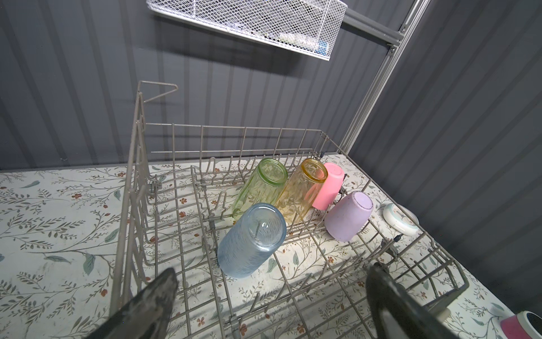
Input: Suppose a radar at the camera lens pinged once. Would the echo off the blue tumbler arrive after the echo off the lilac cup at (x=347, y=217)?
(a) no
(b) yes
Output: a
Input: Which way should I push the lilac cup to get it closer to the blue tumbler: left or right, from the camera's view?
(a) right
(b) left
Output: b
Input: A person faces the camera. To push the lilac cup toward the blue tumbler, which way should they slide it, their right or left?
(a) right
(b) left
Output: a
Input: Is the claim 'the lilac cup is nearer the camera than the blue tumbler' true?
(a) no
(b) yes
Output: a
